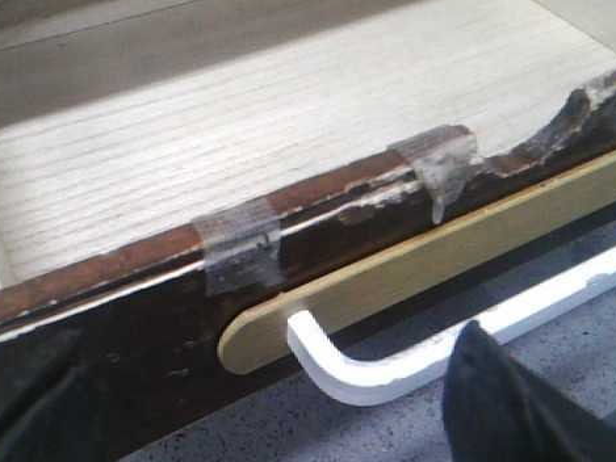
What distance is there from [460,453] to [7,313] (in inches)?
3.61

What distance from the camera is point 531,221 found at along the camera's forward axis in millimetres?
207

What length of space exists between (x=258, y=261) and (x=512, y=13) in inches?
10.41

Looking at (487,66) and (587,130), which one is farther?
(487,66)

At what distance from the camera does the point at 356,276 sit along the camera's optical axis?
17.7 cm

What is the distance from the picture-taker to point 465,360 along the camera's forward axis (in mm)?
109

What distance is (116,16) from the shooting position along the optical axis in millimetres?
348

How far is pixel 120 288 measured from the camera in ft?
0.456

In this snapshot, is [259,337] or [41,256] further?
[41,256]

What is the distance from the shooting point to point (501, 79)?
31.2 centimetres

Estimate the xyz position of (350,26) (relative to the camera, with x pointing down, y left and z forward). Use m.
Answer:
(-0.109, -0.022, 0.347)

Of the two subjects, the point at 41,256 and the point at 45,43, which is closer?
the point at 41,256

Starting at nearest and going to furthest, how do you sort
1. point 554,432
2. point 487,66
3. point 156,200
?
point 554,432 → point 156,200 → point 487,66

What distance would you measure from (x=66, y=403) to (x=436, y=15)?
1.027ft

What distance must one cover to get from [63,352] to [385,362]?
0.093 m

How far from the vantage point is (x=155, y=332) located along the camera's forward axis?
155 mm

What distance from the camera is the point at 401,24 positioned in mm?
348

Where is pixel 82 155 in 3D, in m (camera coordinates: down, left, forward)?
(-0.033, 0.098, 0.275)

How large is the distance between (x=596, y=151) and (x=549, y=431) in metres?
0.144

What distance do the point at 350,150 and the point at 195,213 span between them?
72 mm

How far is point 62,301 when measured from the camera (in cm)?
13.4

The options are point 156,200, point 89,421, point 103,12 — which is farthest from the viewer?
point 103,12

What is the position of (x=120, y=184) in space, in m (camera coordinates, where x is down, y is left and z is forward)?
(-0.019, 0.077, 0.262)
